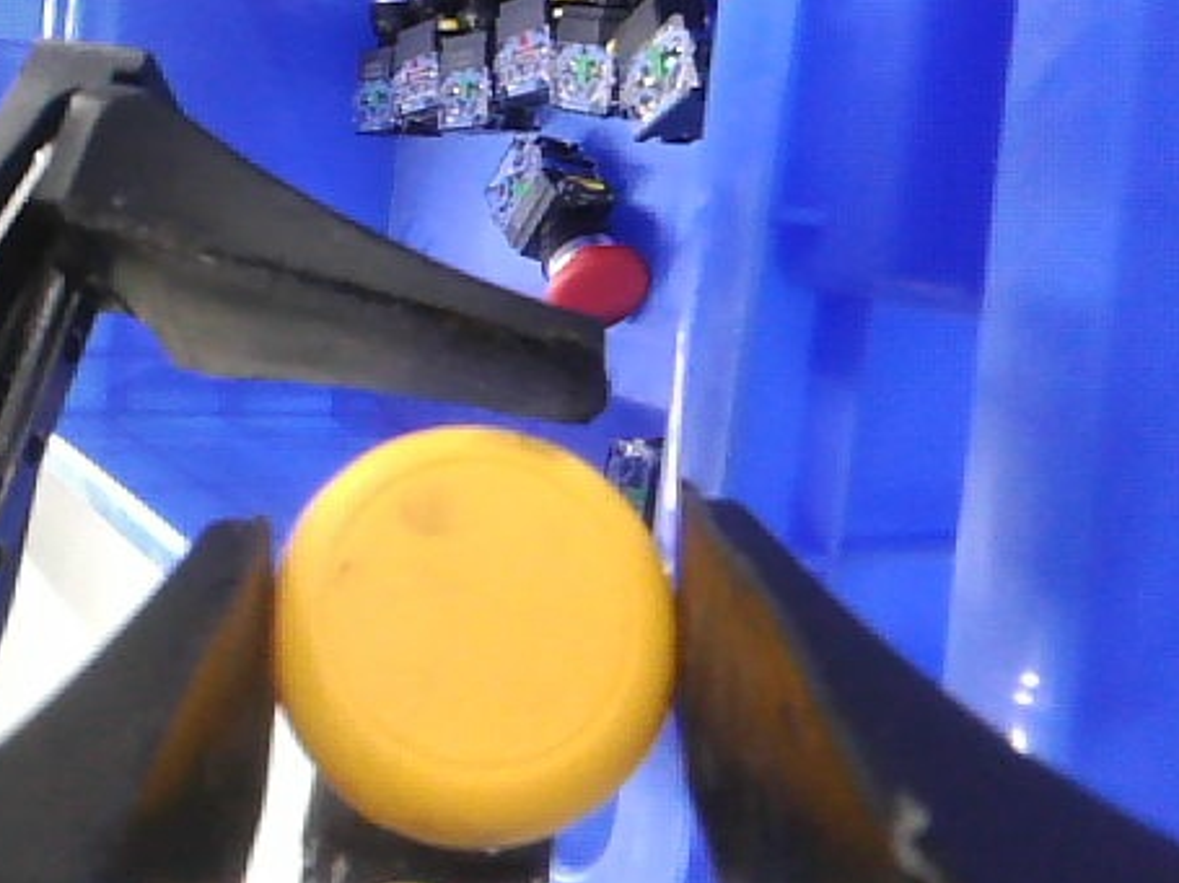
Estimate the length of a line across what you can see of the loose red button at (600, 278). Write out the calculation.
Actual size ≈ 3.4 cm
Edges: (554, 261), (645, 296)
Size in pixels = √((645 − 554)² + (296 − 261)²) = 97 px
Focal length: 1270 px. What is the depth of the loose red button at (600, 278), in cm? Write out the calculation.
Distance from the camera = focal length × actual size ÷ size in pixels = 1270 × 3.4 ÷ 97 = 44.5 cm
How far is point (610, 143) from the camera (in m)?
0.470
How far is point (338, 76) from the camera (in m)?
0.599
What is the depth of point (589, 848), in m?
0.203
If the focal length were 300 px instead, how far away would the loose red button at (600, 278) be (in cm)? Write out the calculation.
Distance from the camera = focal length × actual size ÷ size in pixels = 300 × 3.4 ÷ 97 = 10.5 cm
